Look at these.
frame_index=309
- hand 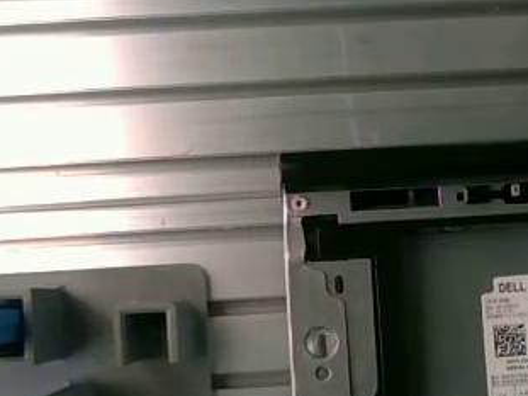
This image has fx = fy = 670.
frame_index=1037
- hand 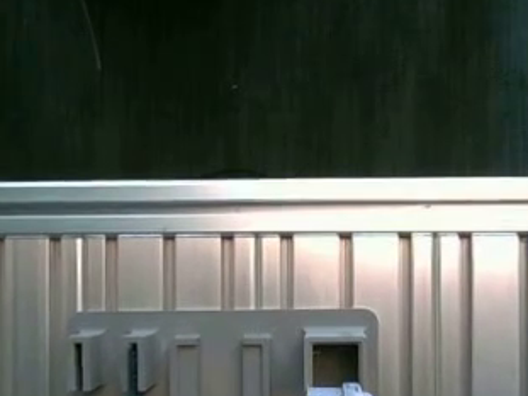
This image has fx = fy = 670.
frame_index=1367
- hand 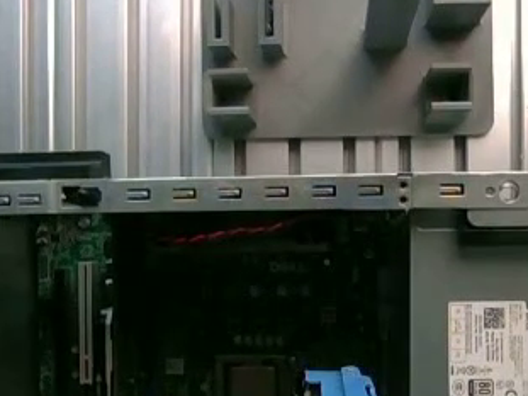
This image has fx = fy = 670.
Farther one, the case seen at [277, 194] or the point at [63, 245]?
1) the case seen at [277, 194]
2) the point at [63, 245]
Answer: 2
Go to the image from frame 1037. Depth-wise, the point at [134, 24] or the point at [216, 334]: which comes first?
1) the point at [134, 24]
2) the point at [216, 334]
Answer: 2
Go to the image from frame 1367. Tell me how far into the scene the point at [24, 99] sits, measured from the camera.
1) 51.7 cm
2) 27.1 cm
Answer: 1
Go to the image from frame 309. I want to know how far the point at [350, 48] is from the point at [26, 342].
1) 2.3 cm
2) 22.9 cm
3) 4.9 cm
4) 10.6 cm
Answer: 2
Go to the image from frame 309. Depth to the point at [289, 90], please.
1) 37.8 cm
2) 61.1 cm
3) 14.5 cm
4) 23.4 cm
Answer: 1
